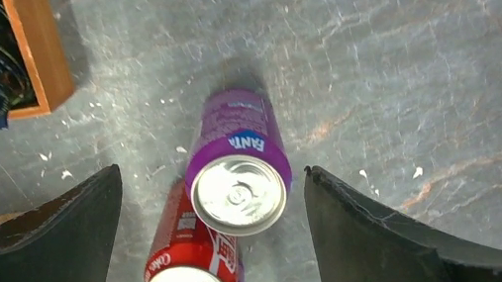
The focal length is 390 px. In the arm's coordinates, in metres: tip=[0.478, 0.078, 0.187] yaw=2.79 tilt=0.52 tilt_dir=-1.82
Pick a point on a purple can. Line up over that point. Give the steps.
Purple can: at (237, 164)
Going straight down, the gripper lands at: (225, 79)
Gap right in the image ≈ 0.010 m
Gap up in the image ≈ -0.023 m
Image right, in the arm's axes = (cos(yaw), sin(yaw)) = (cos(2.79), sin(2.79)) = (-0.939, 0.344)
Image up, in the arm's axes = (-sin(yaw), cos(yaw)) = (-0.344, -0.939)
Move = gap right × image right + gap up × image up = 0.010 × (-0.939, 0.344) + (-0.023) × (-0.344, -0.939) = (-0.001, 0.025) m
Target = tip + move = (0.478, 0.078) + (-0.001, 0.025) = (0.477, 0.103) m
Distance to move = √((-0.001)² + 0.025²) = 0.025 m
Lined up already (within 0.02 m)? 0.025 ≥ 0.02, so no
